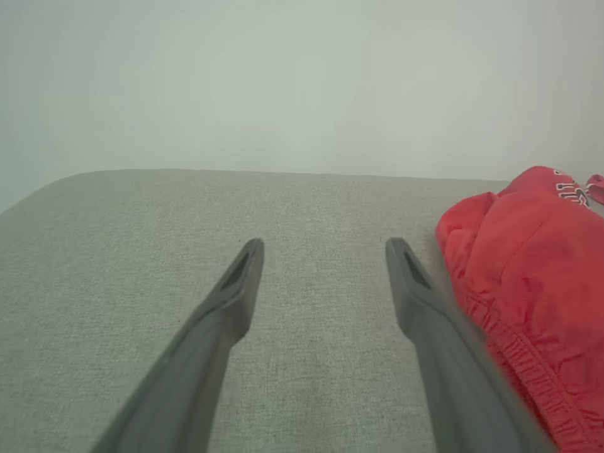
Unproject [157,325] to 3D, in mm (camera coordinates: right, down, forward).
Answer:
(-102, 70, 218)

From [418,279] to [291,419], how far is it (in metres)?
0.132

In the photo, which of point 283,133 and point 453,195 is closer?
point 453,195

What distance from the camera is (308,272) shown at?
0.264 m

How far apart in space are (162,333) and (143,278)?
0.203 ft

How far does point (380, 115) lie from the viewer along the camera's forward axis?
1.976 feet

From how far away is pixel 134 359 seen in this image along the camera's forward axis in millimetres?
197

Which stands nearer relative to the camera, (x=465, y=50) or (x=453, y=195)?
(x=453, y=195)

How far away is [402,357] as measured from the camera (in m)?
0.201

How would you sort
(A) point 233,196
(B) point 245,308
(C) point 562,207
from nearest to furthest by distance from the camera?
(B) point 245,308 → (C) point 562,207 → (A) point 233,196

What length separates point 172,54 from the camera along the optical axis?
0.533m

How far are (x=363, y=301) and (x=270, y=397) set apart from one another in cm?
10.0

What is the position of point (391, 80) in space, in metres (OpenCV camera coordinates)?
(0.170, -0.276, 0.572)

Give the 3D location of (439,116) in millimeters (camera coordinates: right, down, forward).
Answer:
(280, -226, 609)

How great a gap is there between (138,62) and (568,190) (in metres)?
0.631

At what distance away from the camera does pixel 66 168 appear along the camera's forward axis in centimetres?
61.0

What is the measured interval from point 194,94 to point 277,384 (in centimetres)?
53.6

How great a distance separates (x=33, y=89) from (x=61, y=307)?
20.42 inches

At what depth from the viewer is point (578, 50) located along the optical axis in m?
0.560

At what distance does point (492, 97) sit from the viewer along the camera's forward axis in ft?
1.959

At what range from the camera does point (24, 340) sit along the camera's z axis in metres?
0.206

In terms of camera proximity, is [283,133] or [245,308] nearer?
[245,308]

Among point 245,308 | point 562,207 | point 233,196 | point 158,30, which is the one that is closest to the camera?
point 245,308
